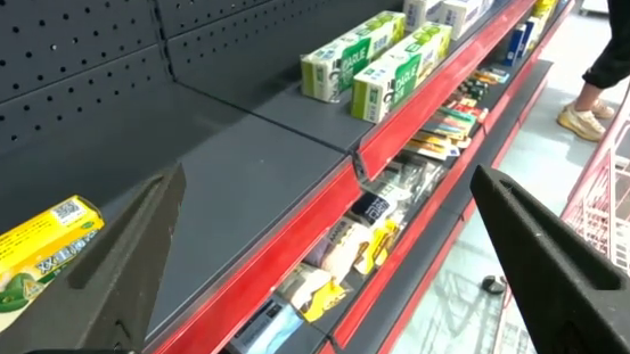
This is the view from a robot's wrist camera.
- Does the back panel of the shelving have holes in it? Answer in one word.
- Yes
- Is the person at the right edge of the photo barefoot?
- No, the person is wearing shoes.
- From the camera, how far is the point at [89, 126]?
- approx. 456 mm
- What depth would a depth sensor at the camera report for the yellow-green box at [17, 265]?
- approx. 243 mm
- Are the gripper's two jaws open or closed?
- The gripper's jaws are open.
